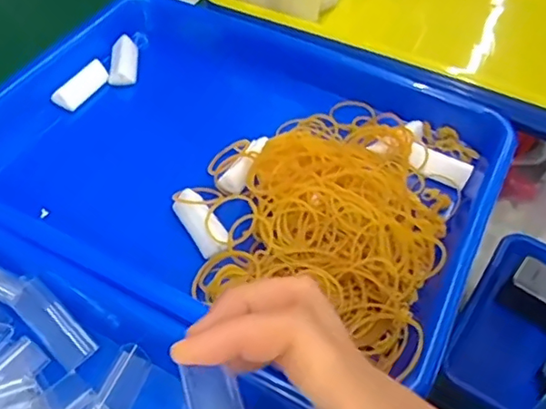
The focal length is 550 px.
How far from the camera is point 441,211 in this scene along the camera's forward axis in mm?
361

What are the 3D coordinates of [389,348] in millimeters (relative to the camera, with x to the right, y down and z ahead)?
(63, 78, 298)

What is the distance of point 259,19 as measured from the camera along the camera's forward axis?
0.436m

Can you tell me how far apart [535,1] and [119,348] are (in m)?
0.527

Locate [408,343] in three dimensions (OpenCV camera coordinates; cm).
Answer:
(7.2, 7.5, 29.7)

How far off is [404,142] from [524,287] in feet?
1.186

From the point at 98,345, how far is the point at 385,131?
22.8cm

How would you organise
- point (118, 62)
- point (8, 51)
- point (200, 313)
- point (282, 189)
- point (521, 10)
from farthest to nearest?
point (8, 51) > point (521, 10) > point (118, 62) > point (282, 189) > point (200, 313)

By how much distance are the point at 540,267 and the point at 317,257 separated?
1.491 ft

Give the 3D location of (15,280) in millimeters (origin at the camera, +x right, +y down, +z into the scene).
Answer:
(-142, 42, 299)

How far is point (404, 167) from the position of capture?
0.375 metres

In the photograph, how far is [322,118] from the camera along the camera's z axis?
0.408 m

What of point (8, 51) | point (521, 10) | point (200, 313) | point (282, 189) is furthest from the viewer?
point (8, 51)

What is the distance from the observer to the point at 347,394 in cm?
17.9

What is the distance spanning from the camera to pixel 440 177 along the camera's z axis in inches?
14.79

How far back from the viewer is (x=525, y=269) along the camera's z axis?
0.648m

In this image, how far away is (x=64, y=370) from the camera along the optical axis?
0.919 ft

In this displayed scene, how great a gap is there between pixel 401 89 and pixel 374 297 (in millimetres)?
180

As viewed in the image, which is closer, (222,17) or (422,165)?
(422,165)

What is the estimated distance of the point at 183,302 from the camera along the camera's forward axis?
0.925 feet

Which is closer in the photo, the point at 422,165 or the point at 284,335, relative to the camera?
the point at 284,335

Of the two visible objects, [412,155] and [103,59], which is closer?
[412,155]

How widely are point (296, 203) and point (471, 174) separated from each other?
0.436 ft
